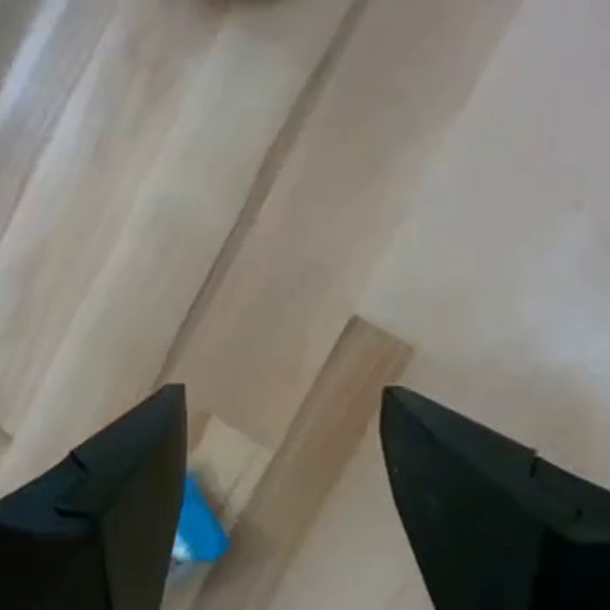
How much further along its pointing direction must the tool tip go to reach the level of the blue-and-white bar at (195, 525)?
5 centimeters.
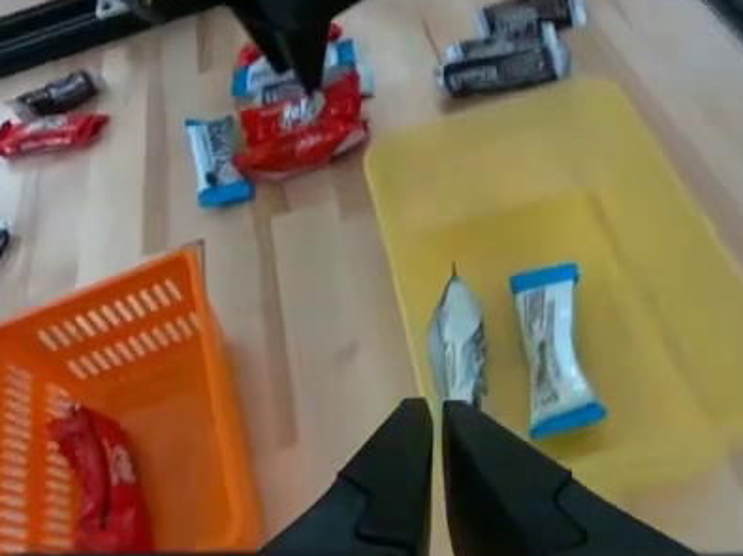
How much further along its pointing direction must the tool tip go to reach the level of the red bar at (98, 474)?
14 centimeters.
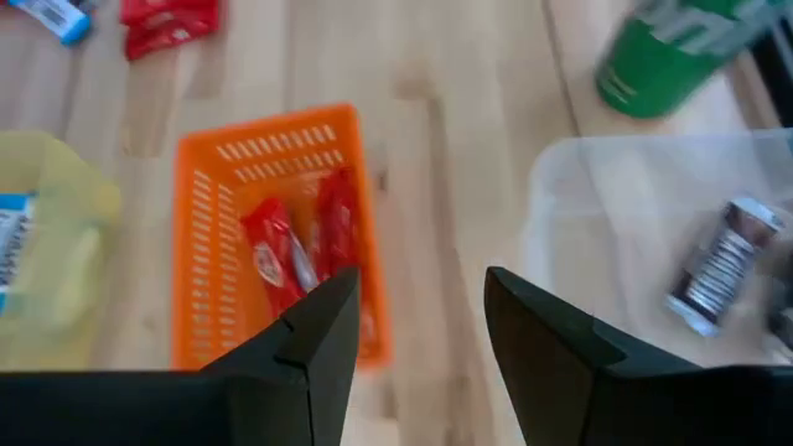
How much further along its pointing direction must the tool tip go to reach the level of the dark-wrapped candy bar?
11 centimeters.
